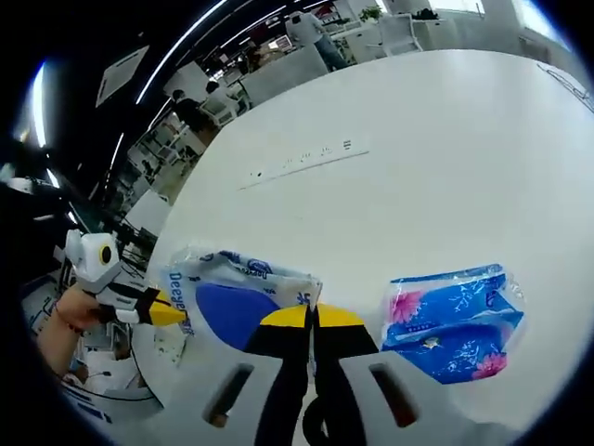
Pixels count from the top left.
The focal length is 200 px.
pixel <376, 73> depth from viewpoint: 47.8 centimetres
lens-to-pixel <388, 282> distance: 18.1 centimetres
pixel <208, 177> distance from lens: 58.8 centimetres
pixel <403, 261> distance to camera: 18.5 centimetres
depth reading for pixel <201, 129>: 301.5 centimetres
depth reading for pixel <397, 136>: 28.6 centimetres
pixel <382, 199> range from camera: 23.8 centimetres
